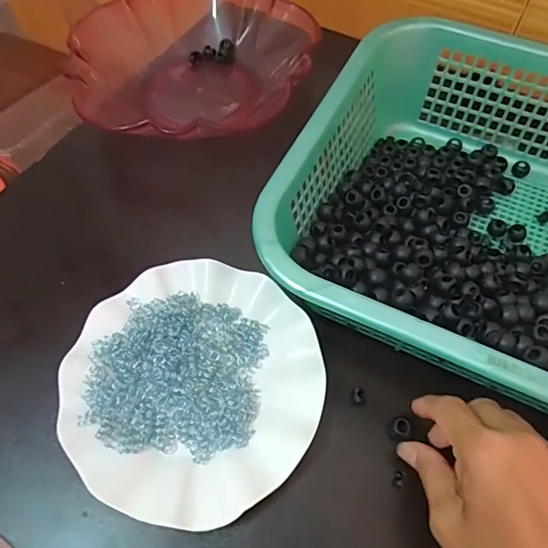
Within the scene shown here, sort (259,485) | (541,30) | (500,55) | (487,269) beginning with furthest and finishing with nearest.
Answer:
(541,30)
(500,55)
(487,269)
(259,485)

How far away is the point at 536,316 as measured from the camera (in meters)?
0.322

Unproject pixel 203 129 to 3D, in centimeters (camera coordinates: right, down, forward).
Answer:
(-6.5, -13.4, 42.6)

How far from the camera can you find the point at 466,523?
23.7 centimetres

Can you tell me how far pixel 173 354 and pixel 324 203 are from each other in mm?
170

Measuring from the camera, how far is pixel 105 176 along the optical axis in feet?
1.567

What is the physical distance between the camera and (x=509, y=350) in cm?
30.3

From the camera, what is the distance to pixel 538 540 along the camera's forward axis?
0.213 meters

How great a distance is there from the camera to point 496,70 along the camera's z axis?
1.324 ft

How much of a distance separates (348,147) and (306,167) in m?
0.081

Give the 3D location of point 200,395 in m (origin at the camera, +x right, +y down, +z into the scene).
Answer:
(-0.053, 0.089, 0.333)

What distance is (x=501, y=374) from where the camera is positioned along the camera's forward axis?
0.249m

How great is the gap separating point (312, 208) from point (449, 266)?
11.2cm

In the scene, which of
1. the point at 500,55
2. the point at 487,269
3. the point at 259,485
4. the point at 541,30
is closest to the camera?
the point at 259,485

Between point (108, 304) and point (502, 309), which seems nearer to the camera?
point (502, 309)

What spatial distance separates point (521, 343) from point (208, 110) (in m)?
0.375

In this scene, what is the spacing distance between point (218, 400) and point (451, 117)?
34.5 centimetres

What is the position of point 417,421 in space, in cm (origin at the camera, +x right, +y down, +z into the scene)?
(10.1, 10.4, 32.1)

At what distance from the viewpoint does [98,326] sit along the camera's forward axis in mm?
350

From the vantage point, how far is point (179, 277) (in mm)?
374

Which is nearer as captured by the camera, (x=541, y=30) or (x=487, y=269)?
(x=487, y=269)

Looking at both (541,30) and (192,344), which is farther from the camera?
(541,30)

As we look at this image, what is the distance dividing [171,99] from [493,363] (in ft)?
1.376
